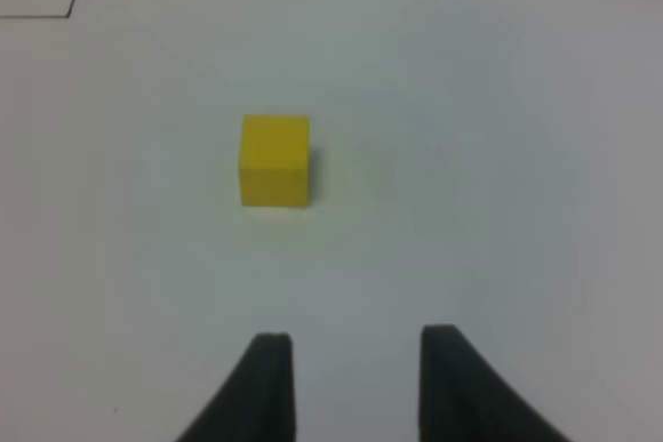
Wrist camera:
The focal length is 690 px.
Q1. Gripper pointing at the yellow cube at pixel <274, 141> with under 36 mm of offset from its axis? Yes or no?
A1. no

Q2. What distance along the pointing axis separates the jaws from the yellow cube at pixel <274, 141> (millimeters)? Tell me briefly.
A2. The yellow cube at pixel <274, 141>: 282 mm.

